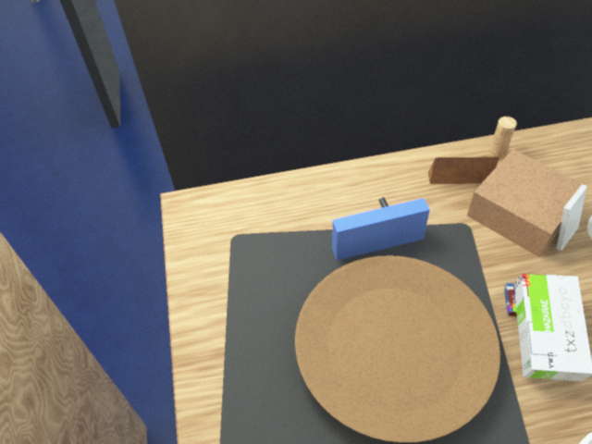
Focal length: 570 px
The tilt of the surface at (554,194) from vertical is 90°.
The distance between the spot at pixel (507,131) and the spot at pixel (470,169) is 0.076 m.
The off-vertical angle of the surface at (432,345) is 90°.
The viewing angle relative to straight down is 38°.
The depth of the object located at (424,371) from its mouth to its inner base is 0.017 m.
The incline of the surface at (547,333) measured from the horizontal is 9°.
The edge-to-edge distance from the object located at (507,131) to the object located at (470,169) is 0.027 m.
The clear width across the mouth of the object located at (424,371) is 0.230 m.
